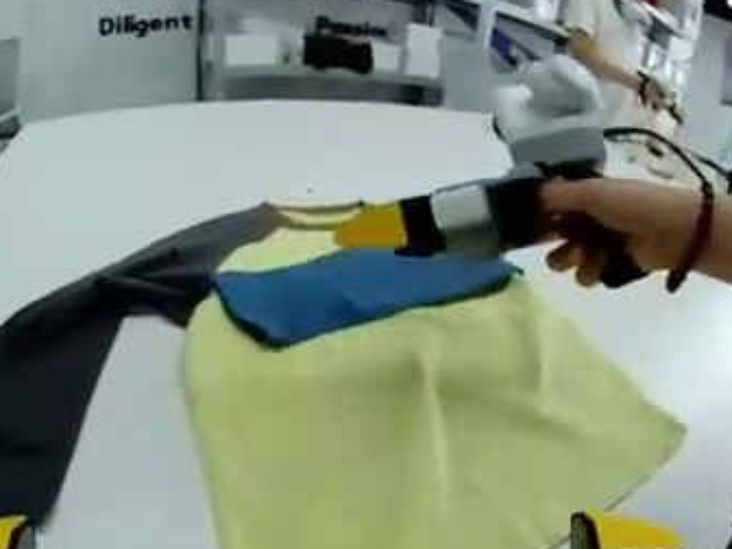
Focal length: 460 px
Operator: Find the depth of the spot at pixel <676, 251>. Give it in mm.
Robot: 241 millimeters.
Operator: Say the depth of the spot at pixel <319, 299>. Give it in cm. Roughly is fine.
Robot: 38 centimeters.
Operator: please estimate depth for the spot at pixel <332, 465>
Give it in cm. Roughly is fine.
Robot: 25 centimeters.
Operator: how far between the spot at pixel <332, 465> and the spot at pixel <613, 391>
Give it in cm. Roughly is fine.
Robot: 26 centimeters.
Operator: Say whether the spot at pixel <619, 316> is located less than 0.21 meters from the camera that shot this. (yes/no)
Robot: No.
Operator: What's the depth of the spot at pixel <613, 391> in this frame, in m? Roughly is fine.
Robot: 0.35 meters.
